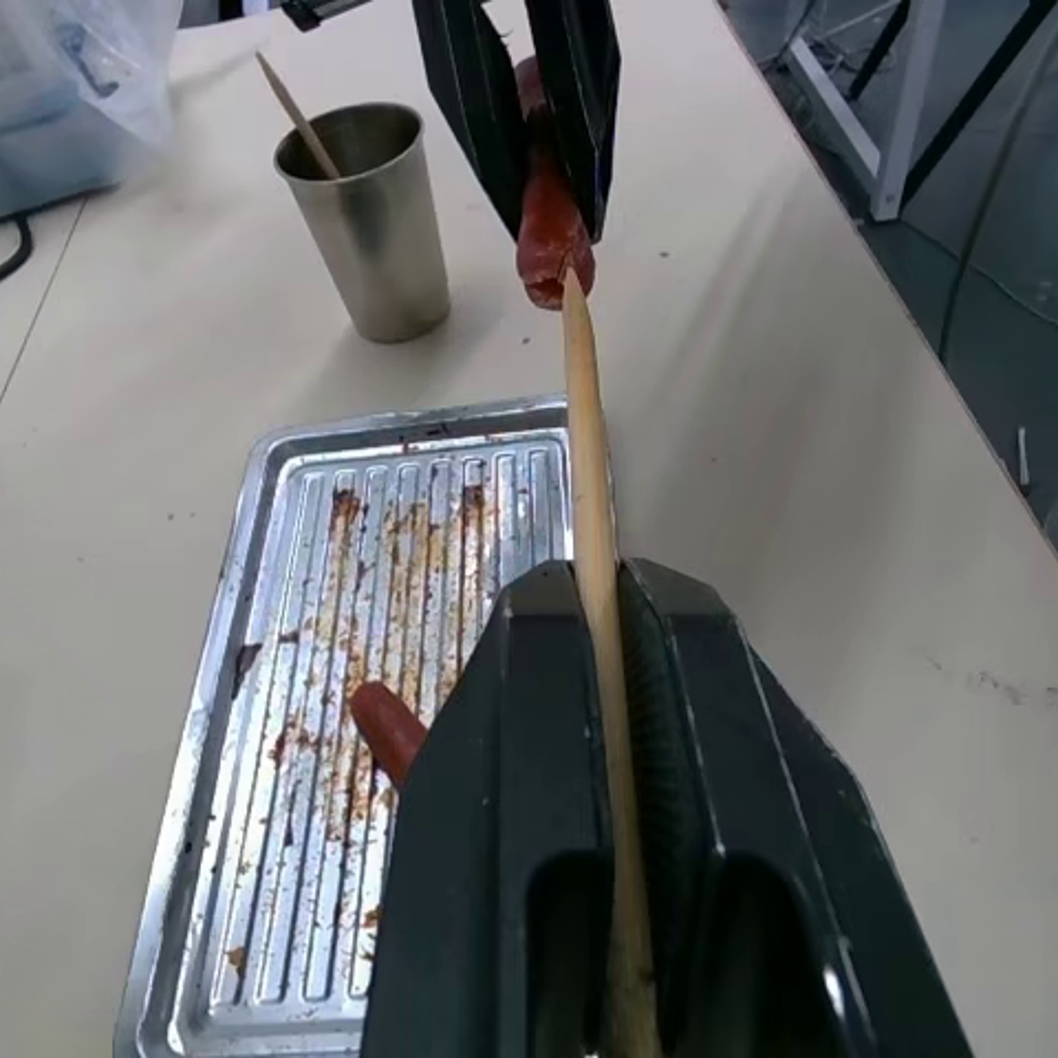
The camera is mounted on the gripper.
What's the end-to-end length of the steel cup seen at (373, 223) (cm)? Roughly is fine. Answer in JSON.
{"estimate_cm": 10}
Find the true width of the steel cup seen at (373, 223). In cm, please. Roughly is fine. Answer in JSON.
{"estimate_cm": 5}
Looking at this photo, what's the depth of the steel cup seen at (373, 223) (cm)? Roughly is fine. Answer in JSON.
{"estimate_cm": 34}
